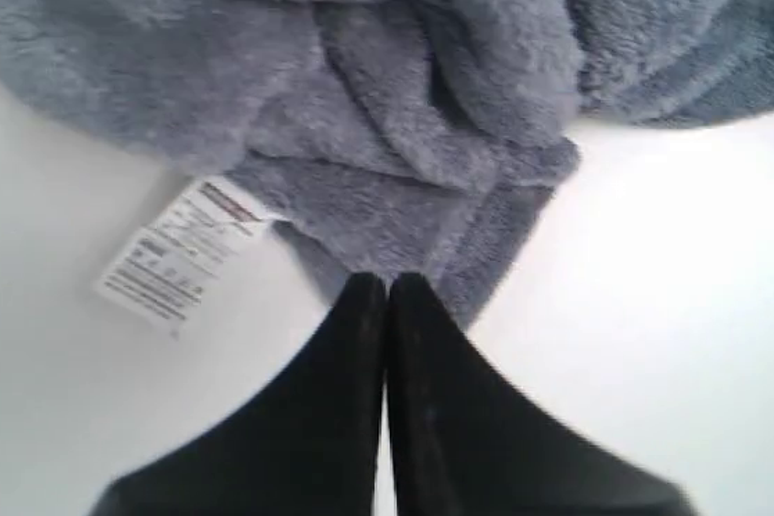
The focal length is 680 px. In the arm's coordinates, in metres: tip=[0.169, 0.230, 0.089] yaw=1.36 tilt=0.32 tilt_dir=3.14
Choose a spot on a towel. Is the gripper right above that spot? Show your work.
Towel: at (373, 42)
Spot straight below the gripper: (396, 266)
Error right in the picture ≈ -0.007 m
Error up in the picture ≈ 0.066 m
Picture right, in the arm's axes = (cos(yaw), sin(yaw)) = (cos(1.36), sin(1.36)) = (0.209, 0.978)
Picture up, in the arm's axes = (-sin(yaw), cos(yaw)) = (-0.978, 0.209)
Move = error right × picture right + error up × picture up = -0.007 × (0.209, 0.978) + 0.066 × (-0.978, 0.209) = (-0.066, 0.007) m
Goal = tip + move = (0.169, 0.230) + (-0.066, 0.007) = (0.103, 0.237) m
Length of the move = √((-0.066)² + 0.007²) = 0.066 m
Lined up (within 0.02 m)? 0.066 ≥ 0.02, so no
